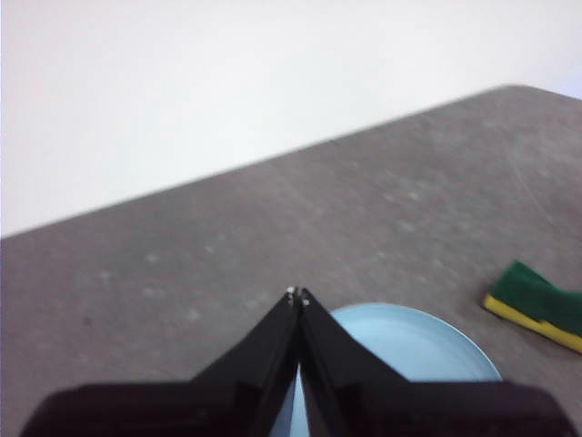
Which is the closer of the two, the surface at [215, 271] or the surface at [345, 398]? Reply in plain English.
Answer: The surface at [345, 398] is closer.
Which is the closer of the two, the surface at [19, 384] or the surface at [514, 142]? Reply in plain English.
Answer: The surface at [19, 384] is closer.
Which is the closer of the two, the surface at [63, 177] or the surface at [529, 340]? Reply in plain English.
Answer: The surface at [529, 340] is closer.
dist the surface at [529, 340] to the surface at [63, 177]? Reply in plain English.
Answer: It comes to 69.8 centimetres.
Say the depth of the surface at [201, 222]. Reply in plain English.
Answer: 66.6 centimetres.
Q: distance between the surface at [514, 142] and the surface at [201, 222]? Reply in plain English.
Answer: Estimated: 61.3 centimetres.
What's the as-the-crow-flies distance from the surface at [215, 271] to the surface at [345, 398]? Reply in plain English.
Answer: 51.2 centimetres
